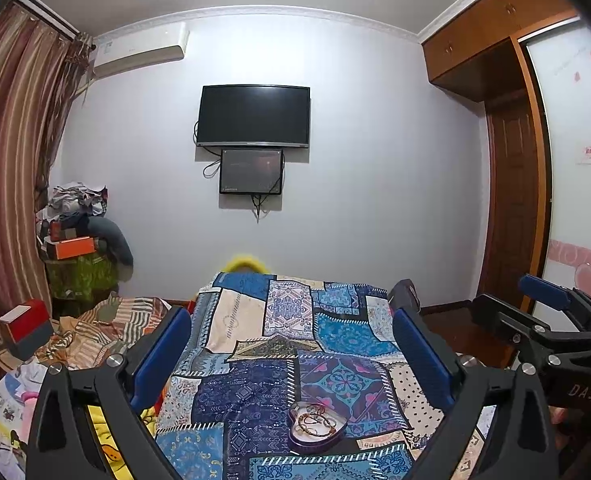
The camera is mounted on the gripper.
### Give me the range from the camera to pixel column 385, row 85.
About 1.56 metres from the camera.

### what depth is pixel column 189, row 73 at
The depth is 1.39 metres.

### Tell me the distance from the viewpoint to pixel column 123, row 108.
Depth: 1.36 metres.

### From this vantage point, how far off is pixel column 354, row 182?
I'd say 1.66 metres.

### How far are pixel column 428, row 167 and pixel column 345, row 224 from each other?
About 0.86 metres, straight-line.

### distance camera pixel column 300, row 156
I'd estimate 1.59 metres.

### How far do you reckon pixel column 385, row 85 is from pixel column 300, row 156?
Close to 0.93 metres.

### How far is pixel column 345, row 224 from me, looking through this camera?
About 1.71 metres from the camera.

